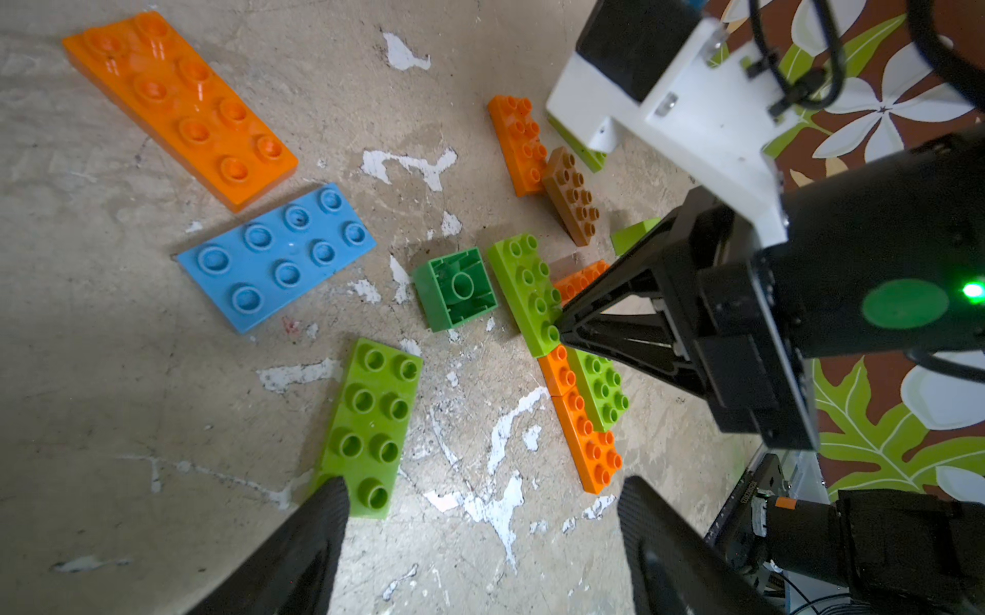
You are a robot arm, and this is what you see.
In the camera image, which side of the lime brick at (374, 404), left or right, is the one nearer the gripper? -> right
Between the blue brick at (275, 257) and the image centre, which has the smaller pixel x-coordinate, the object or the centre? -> the object
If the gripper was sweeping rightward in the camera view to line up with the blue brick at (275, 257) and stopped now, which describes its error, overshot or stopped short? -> overshot
